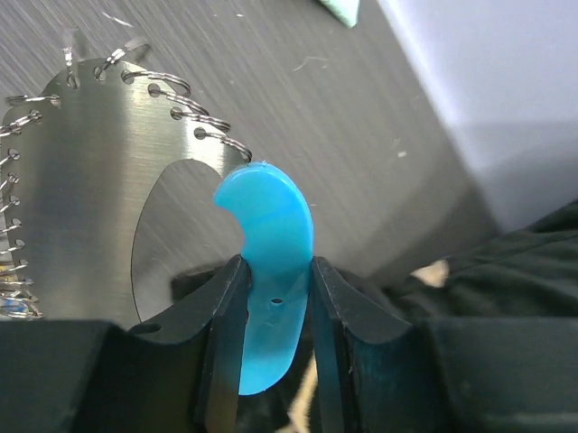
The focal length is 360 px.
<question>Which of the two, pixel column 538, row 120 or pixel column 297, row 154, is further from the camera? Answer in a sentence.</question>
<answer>Depth comparison of pixel column 538, row 120 and pixel column 297, row 154: the farther is pixel column 538, row 120.</answer>
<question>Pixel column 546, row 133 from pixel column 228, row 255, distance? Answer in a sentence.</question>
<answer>The 3D distance between pixel column 546, row 133 and pixel column 228, row 255 comes to 17.6 inches.</answer>
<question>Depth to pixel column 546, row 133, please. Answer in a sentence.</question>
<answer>From the viewpoint of this photo, pixel column 546, row 133 is 18.4 inches away.</answer>
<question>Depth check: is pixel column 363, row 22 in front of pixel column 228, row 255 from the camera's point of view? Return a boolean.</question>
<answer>False</answer>
